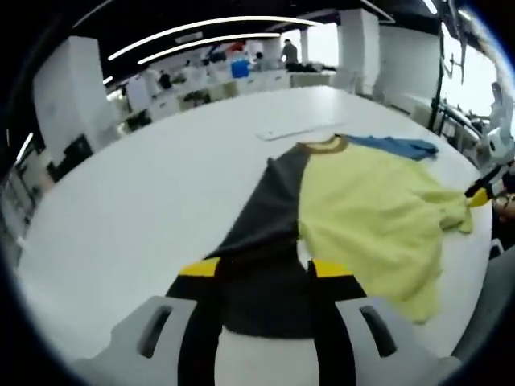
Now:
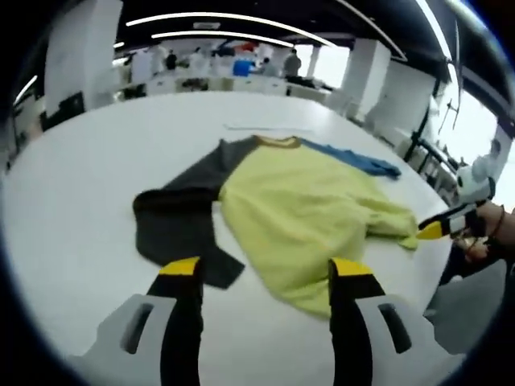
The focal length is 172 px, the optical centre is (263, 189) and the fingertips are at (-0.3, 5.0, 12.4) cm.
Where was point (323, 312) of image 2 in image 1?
[423, 320]
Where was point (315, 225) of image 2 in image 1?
[403, 239]
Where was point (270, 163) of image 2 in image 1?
[330, 175]
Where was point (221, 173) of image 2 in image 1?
[290, 203]
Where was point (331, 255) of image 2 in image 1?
[426, 269]
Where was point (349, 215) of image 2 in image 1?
[430, 221]
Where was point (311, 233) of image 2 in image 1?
[402, 249]
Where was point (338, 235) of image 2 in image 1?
[428, 247]
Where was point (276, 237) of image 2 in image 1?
[372, 263]
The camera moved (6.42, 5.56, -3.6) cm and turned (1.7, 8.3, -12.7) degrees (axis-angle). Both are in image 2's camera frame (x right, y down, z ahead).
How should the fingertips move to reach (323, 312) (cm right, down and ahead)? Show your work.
Same point in image 1: (423, 320)
Lens distortion: too large to triangulate
Estimated depth ≈ 13.7 cm
Right of the camera ≈ 6.3 cm
Down from the camera ≈ 13.0 cm
From the fingertips = (right, down, depth) − fingertips = (6.3, 13.0, 13.7) − (-0.3, 5.0, 12.4) = (6.6, 8.0, 1.3) cm
Would the fingertips close on that exact spot? no
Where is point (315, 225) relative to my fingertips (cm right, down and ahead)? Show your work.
Same point in image 1: (403, 239)
Lens distortion: too large to triangulate
Estimated depth ≈ 20.9 cm
Right of the camera ≈ 6.7 cm
Down from the camera ≈ 4.7 cm
From the fingertips = (right, down, depth) − fingertips = (6.7, 4.7, 20.9) − (-0.3, 5.0, 12.4) = (7.0, -0.3, 8.5) cm
Would the fingertips close on that exact spot? no
